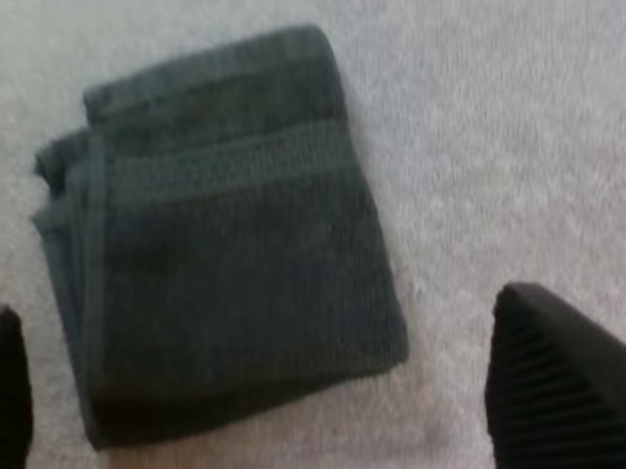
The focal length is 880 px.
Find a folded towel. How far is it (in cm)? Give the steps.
Location: (230, 235)
Edge pixels: (162, 64), (256, 412)
Span in the image = sqrt((256 - 162)^2 + (412 - 64)^2) = 360 px
Physical span: about 16.4 cm
Depth = focal length * physical span / span in the image = 880 * 16.4 / 360 = 40.1 cm
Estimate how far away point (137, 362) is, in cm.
38.1
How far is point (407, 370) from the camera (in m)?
0.383
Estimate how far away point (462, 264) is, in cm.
38.9
